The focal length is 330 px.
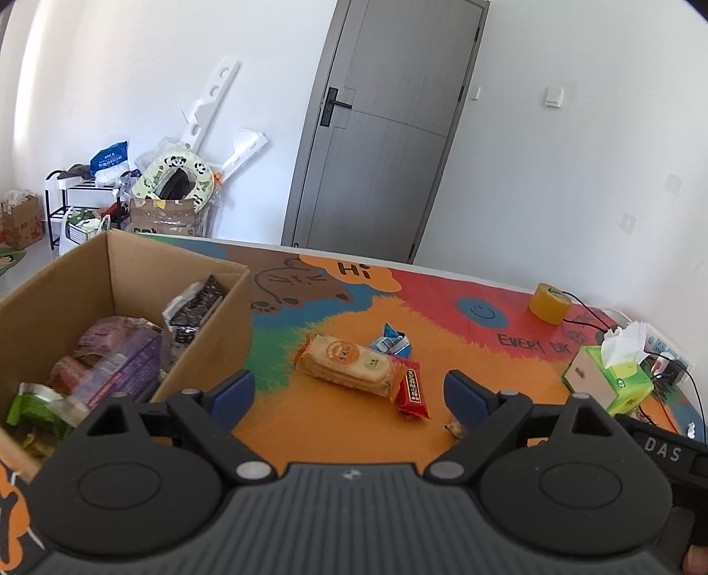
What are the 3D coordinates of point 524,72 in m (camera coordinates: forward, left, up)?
(1.096, -0.799, 1.032)

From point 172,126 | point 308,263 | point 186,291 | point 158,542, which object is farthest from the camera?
point 172,126

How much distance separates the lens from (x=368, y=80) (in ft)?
5.051

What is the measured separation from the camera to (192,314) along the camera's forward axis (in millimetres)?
205

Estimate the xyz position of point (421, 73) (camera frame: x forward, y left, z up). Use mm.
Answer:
(1543, -408, 1281)

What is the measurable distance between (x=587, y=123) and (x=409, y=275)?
942 millimetres

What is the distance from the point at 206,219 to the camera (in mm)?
1688

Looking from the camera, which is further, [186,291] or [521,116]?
[521,116]

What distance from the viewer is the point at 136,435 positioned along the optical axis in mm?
63

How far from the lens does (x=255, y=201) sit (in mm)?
1804

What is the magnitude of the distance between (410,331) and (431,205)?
174.4 cm

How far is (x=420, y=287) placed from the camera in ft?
1.744

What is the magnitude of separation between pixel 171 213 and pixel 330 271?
4.349 feet

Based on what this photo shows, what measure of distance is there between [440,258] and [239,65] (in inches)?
61.81

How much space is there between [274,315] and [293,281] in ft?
0.284

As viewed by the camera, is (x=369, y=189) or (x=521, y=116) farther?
(x=369, y=189)

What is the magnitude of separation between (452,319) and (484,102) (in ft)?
5.118

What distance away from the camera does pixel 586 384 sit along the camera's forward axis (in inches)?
13.50

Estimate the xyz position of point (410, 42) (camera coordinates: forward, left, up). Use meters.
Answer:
(1.433, -0.341, 1.440)

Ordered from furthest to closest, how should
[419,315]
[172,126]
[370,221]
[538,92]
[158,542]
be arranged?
[370,221] → [172,126] → [538,92] → [419,315] → [158,542]

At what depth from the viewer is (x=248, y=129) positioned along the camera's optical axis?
1.564m

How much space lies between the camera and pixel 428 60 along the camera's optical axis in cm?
150.3

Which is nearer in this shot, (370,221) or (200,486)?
(200,486)
